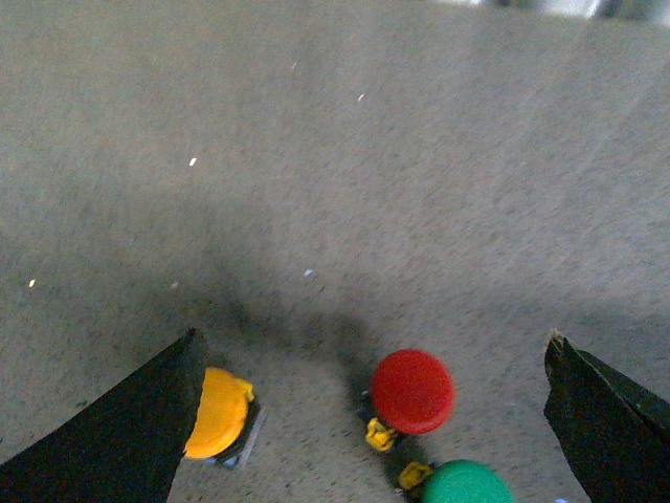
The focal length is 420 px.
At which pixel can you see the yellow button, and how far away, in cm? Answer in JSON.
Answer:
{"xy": [221, 412], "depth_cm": 18.5}

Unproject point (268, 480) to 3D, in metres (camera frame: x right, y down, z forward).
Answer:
(-0.037, 0.124, 0.232)

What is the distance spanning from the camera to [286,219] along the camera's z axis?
1.110 ft

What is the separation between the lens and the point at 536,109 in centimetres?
42.8

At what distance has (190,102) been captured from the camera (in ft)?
1.392

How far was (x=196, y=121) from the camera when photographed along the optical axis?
1.336 ft

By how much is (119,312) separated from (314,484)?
17.5 centimetres

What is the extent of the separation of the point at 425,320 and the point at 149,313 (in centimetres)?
19.2

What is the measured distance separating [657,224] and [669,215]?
0.018m

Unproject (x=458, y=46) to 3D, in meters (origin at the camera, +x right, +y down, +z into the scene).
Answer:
(0.146, -0.250, 0.491)

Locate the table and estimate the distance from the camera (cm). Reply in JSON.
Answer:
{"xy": [315, 157], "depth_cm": 37.9}

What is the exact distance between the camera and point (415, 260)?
0.317 m

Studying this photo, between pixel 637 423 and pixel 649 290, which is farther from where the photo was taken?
pixel 649 290

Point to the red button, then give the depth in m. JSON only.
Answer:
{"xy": [414, 391], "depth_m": 0.191}

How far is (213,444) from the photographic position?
17.7 cm

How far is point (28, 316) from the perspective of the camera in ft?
0.942

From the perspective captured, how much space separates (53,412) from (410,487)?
8.45 inches

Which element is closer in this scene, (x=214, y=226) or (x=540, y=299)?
(x=540, y=299)

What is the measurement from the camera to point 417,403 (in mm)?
187

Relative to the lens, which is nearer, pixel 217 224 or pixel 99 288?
pixel 99 288
